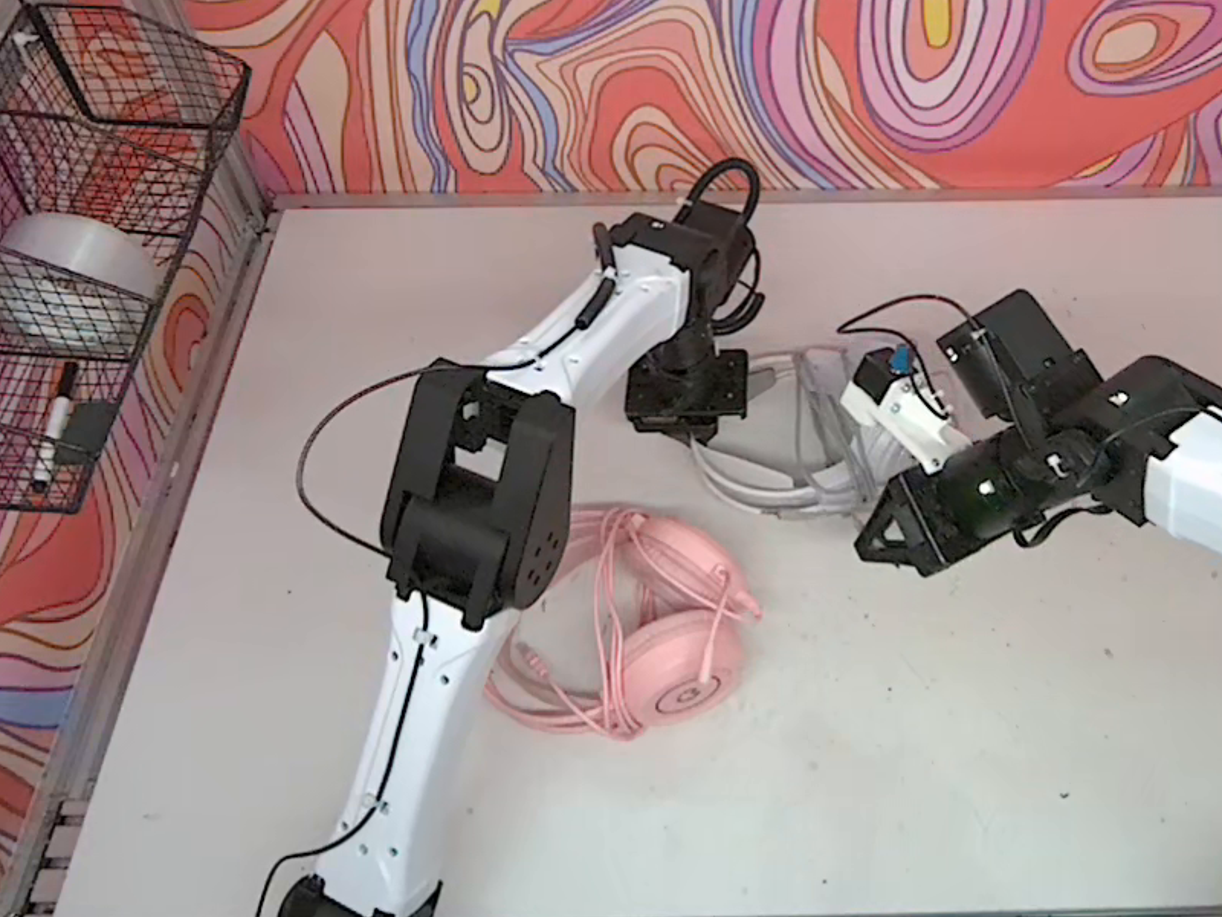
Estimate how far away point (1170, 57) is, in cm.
116.7
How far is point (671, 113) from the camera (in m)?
1.206
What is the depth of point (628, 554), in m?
0.883
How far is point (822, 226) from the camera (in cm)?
126.3
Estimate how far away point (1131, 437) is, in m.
0.577
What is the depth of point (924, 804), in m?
0.834
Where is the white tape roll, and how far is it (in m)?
(54, 281), 0.710 m
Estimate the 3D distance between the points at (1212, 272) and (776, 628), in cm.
62.0
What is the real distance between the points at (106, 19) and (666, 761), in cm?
70.2
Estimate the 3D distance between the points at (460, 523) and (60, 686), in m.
0.540
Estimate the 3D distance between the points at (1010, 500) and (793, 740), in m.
0.297
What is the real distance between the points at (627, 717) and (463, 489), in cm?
27.8
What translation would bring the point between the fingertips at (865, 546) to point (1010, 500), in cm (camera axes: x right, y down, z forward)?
7.8, -5.2, -11.1
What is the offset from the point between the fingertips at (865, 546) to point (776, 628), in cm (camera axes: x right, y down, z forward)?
-6.0, 9.3, 11.8
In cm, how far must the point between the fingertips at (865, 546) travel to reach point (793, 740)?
17.5
